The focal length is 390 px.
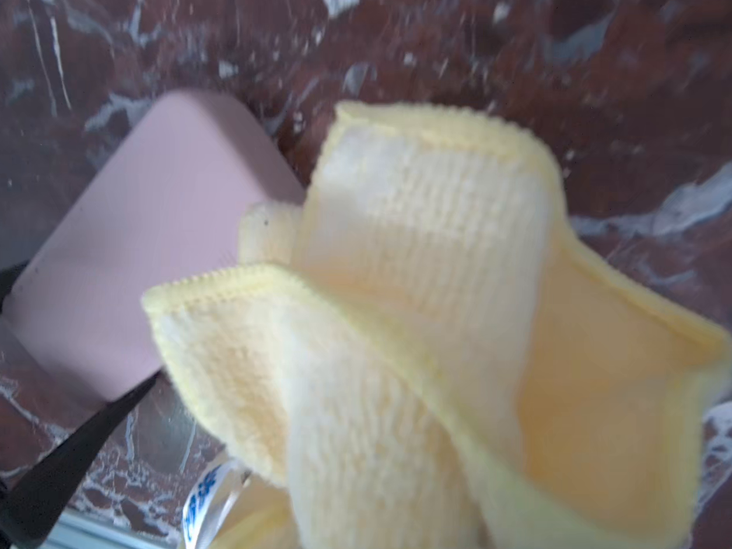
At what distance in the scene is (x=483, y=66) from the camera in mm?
129

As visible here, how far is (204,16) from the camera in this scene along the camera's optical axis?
148 mm

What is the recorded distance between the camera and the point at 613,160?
0.418 ft

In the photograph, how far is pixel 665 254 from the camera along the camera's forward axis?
13.3 cm

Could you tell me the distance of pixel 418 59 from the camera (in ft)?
0.437

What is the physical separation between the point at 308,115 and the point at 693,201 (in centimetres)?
13.4

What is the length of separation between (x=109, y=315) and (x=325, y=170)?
150mm

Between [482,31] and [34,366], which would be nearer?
[482,31]

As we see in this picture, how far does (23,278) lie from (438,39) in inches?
7.87

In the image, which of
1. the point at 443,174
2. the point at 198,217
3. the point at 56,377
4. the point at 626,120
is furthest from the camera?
the point at 56,377

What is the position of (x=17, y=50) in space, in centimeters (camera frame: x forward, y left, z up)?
(17.6, 15.2, 9.1)

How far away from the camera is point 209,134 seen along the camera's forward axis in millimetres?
135

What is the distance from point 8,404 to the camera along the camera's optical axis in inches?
11.03

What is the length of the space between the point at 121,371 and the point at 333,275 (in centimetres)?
16.8

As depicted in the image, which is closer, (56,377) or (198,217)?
(198,217)

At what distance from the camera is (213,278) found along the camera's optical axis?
0.070m

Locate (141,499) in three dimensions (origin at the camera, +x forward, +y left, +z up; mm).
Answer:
(275, 157, -146)

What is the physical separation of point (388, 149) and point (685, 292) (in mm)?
130

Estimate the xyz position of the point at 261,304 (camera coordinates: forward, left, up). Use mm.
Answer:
(67, 18, -5)

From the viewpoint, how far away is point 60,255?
169mm

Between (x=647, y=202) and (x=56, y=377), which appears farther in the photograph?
(x=56, y=377)

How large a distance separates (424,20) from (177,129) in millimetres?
89

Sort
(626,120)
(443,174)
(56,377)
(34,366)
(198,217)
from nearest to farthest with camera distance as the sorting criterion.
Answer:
(443,174), (626,120), (198,217), (56,377), (34,366)
